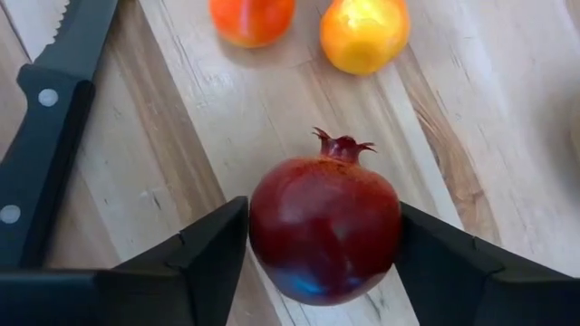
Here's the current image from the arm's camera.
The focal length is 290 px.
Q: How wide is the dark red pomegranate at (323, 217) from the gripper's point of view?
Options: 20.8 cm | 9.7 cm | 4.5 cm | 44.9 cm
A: 4.5 cm
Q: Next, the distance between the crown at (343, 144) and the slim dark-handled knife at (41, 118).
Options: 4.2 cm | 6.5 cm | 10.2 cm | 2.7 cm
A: 10.2 cm
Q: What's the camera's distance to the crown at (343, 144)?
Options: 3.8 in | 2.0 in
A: 3.8 in
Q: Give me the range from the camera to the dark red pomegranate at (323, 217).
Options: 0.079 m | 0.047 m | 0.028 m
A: 0.079 m
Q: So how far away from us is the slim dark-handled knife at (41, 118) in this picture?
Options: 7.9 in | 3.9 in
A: 3.9 in
